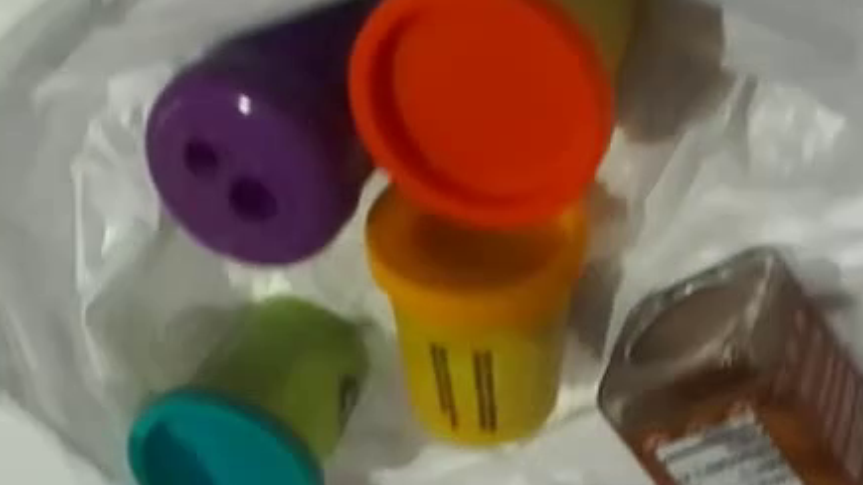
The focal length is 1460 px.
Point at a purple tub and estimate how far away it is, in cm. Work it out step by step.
Location: (253, 161)
Edge pixels: (248, 263), (264, 27)
Size in the image = sqrt((264 - 248)^2 + (263 - 27)^2) = 237 px
Real size: about 5.0 cm
Distance = focal length * real size / size in the image = 1460 * 5.0 / 237 = 30.8 cm
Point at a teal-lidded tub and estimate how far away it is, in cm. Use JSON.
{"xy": [227, 468], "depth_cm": 37.1}
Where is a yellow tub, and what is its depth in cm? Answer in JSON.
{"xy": [482, 360], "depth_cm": 33.4}
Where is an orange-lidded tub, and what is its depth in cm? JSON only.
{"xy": [482, 100], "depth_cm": 27.8}
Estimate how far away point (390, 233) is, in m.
0.33
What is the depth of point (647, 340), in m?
0.34
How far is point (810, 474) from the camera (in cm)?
32.4
